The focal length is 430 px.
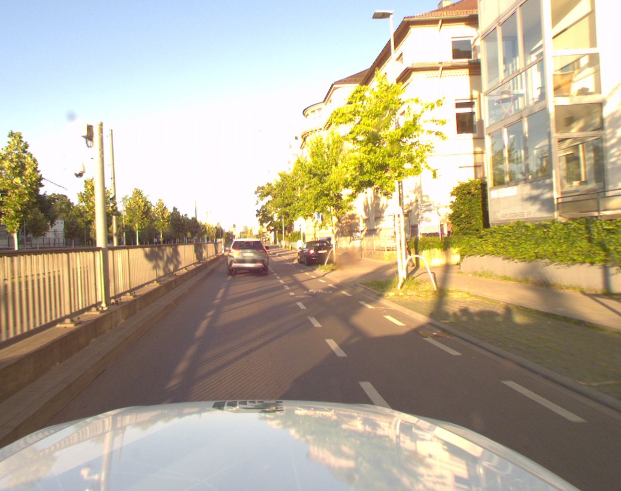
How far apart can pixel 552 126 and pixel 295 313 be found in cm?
815

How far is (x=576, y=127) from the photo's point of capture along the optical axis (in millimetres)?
13006

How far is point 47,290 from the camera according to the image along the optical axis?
15.3 ft

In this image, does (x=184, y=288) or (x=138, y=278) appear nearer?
(x=138, y=278)

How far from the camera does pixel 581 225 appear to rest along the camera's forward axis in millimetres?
10791

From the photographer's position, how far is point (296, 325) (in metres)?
7.70

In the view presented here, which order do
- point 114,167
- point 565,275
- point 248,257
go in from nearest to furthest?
1. point 565,275
2. point 248,257
3. point 114,167

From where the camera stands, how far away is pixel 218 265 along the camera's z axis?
984 inches

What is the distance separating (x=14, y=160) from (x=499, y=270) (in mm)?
17718

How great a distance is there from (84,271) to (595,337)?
23.6ft

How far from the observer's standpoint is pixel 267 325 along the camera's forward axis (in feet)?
25.3

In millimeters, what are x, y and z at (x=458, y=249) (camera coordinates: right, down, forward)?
(4719, 128, 15210)

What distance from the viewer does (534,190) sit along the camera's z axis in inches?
496

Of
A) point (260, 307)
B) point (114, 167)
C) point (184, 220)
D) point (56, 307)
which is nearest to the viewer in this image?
point (56, 307)

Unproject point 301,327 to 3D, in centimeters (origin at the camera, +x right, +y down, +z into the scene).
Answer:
(-23, 140, 743)

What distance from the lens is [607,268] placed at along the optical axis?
31.3ft

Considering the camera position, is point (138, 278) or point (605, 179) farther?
point (605, 179)

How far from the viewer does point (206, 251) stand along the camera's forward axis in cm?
2359

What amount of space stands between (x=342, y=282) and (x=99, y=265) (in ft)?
32.4

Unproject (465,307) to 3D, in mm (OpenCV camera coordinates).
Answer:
(2974, 1223, 9170)

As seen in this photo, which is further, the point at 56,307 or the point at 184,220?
the point at 184,220

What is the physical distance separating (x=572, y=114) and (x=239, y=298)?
10.5 meters

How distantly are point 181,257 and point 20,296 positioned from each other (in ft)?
35.3
